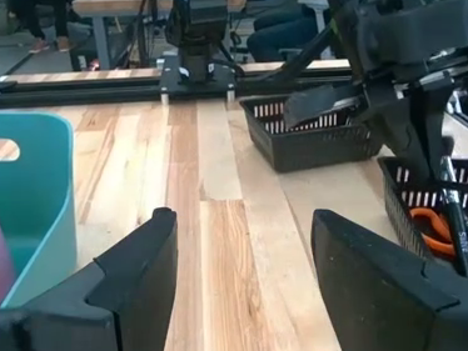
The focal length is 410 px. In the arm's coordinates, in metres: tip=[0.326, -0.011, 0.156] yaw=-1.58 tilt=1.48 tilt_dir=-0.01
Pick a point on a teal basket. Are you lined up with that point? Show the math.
Teal basket: pixel (49, 179)
Where the gripper would land if it went straight down: below the picture
Gap right in the picture ≈ -0.152 m
Gap up in the picture ≈ 0.205 m
Picture right, in the arm's axes = (cos(yaw), sin(yaw)) = (cos(-1.58), sin(-1.58)) = (-0.009, -1.000)
Picture up, in the arm's axes = (-sin(yaw), cos(yaw)) = (1.000, -0.009)
Move = gap right · picture right + gap up · picture up = -0.152 · (-0.009, -1.000) + 0.205 · (1.000, -0.009) = (0.206, 0.150) m
Target = tip + move = (0.326, -0.011) + (0.206, 0.150) = (0.532, 0.139) m
Length of the move = √(0.206² + 0.150²) = 0.255 m
Lined up (within 0.02 m)? 0.255 ≥ 0.02, so no
